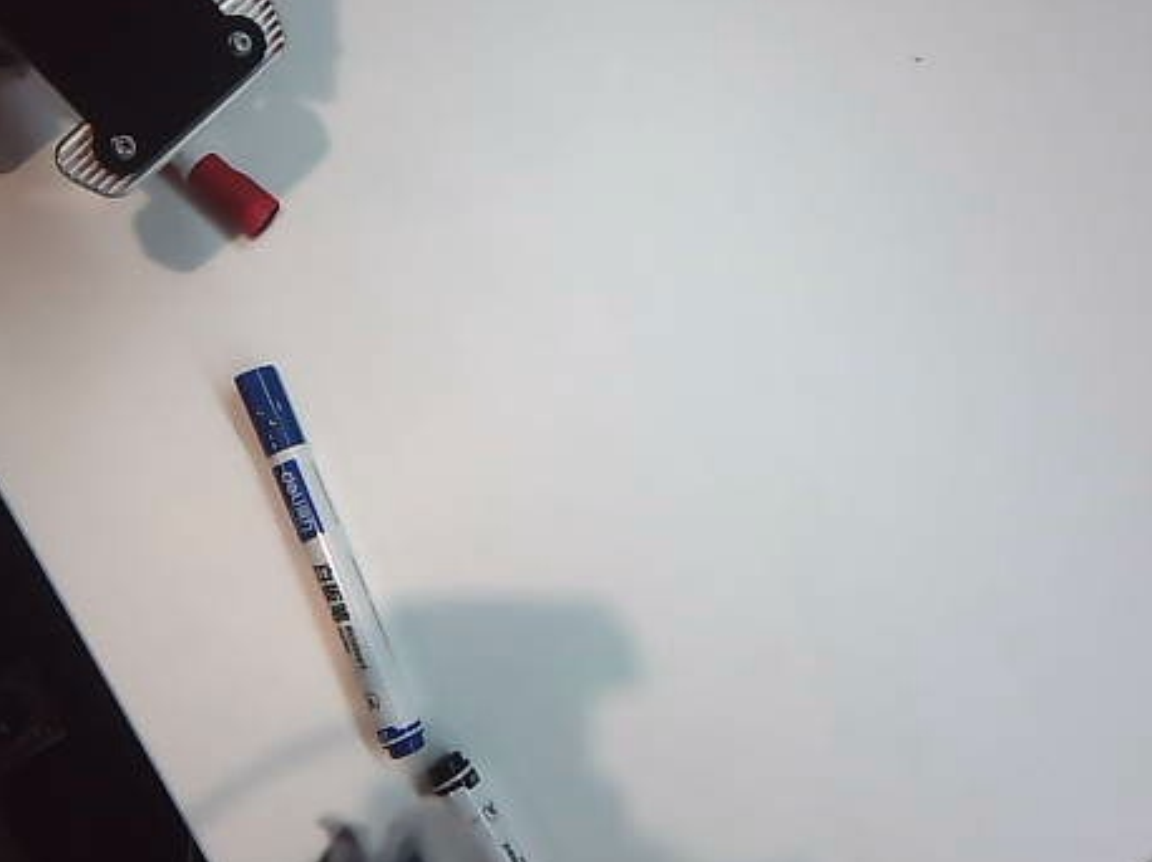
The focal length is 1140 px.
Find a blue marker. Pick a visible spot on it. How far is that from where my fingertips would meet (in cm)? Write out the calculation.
Where the fingertips would meet: at (380, 836), depth ≈ 9.6 cm
Blue marker: at (313, 518), depth ≈ 39.7 cm
Forward = object depth - fingertip depth = 39.7 - 9.6 = 30.1 cm
Right of the fingertips ≈ -5.2 cm
Down from the fingertips ≈ 0.7 cm
Distance = √(forward² + right² + down²) = √(30.1² + (-5.2)² + 0.7²) = 30.6 cm
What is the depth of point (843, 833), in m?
0.417
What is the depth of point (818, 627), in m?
0.430
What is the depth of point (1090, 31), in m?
0.495
